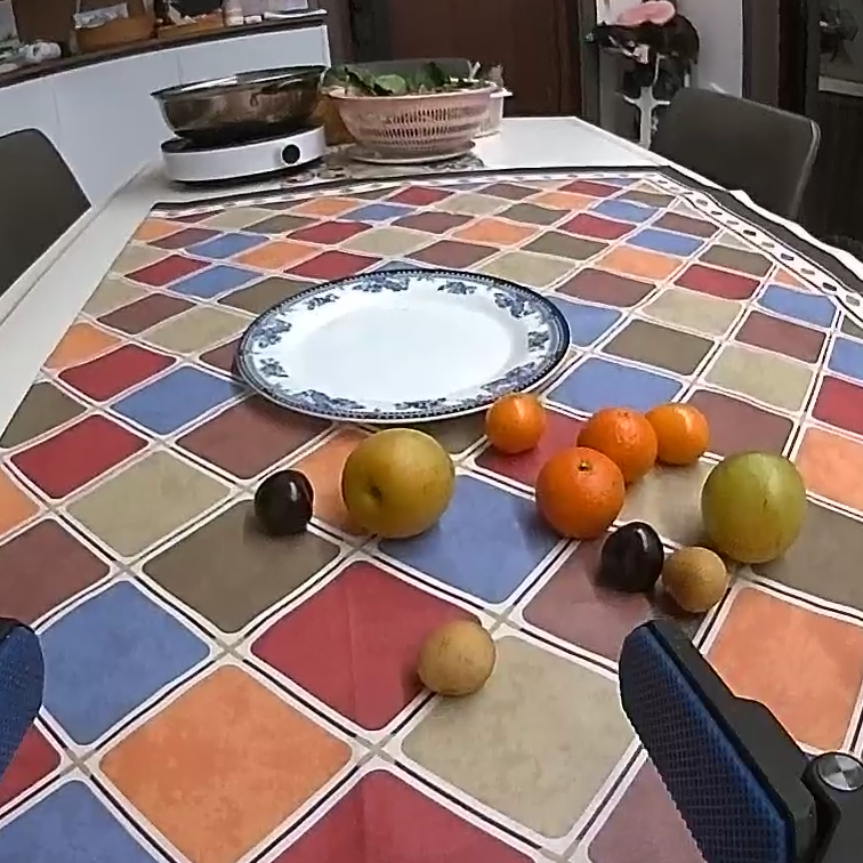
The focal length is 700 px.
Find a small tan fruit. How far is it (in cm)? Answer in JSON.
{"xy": [456, 661], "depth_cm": 22.7}
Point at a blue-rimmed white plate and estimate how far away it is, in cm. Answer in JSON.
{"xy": [393, 343], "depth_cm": 46.7}
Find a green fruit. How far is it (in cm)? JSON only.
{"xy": [753, 502], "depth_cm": 24.7}
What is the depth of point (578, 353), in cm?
43.8
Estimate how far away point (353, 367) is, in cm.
44.5
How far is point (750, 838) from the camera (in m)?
0.060
